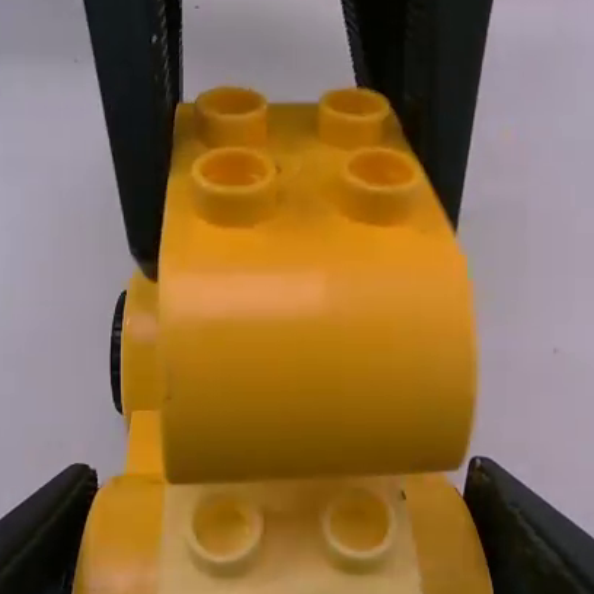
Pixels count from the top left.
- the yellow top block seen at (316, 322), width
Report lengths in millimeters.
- Just about 32 millimeters.
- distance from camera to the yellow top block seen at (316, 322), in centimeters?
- Looks like 5.7 centimeters.
